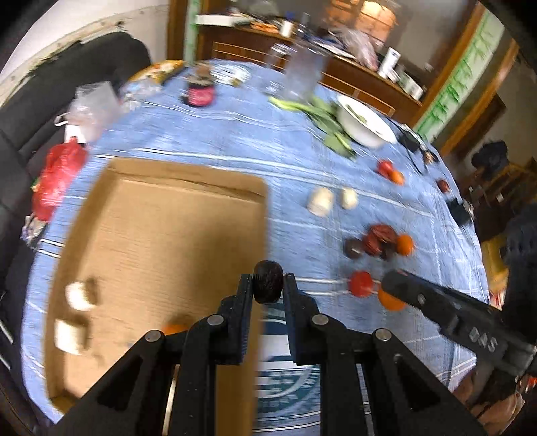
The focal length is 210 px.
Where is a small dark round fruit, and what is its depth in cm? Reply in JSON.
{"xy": [267, 280], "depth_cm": 11.7}
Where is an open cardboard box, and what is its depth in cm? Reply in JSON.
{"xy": [161, 255], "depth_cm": 19.0}
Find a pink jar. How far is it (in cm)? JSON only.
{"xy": [200, 92], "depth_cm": 30.3}
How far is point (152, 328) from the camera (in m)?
0.152
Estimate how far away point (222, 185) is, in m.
0.228
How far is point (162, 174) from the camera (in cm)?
21.6
